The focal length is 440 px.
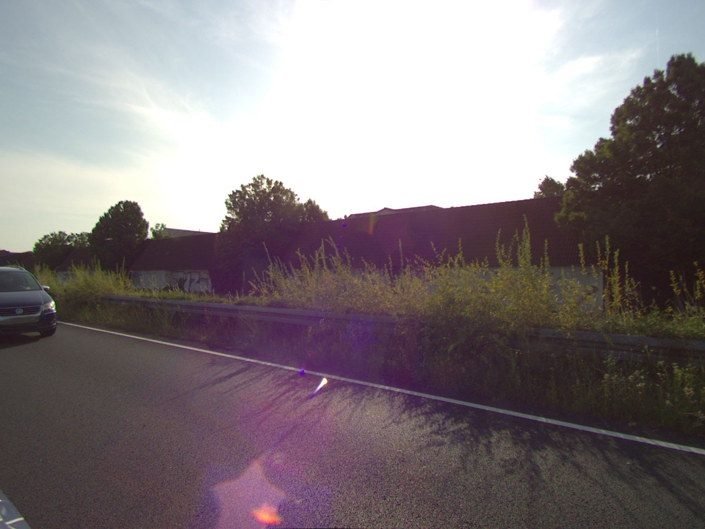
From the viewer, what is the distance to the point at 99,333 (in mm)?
10145

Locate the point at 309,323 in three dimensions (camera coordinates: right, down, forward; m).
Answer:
(-0.86, 1.11, 8.51)

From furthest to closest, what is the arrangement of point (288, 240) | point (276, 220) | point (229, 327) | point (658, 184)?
point (288, 240) → point (276, 220) → point (658, 184) → point (229, 327)

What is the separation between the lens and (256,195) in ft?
129

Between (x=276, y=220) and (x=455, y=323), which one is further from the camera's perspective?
(x=276, y=220)

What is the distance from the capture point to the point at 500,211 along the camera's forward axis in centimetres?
2841

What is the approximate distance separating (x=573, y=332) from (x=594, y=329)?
8.8 inches

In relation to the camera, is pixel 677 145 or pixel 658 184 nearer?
pixel 658 184

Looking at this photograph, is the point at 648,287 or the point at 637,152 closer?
the point at 637,152

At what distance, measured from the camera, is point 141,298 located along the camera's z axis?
12.9 m

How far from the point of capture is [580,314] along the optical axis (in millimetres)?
5729

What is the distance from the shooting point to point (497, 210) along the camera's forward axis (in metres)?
28.7

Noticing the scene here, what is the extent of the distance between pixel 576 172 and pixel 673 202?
208 inches

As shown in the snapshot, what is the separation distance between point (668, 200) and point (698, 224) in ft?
8.57

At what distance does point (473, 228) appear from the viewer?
94.1ft

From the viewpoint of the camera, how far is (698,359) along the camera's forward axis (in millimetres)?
4808

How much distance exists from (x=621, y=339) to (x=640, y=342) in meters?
0.22

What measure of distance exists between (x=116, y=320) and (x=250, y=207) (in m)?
27.0

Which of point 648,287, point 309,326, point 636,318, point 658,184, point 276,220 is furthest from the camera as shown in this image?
point 276,220

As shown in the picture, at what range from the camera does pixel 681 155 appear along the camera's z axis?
17953 mm

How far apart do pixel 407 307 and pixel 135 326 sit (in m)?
7.66

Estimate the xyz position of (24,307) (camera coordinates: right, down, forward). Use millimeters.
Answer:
(-8373, 1069, 10753)

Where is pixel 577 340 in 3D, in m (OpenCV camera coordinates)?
(2.79, 0.93, 5.64)
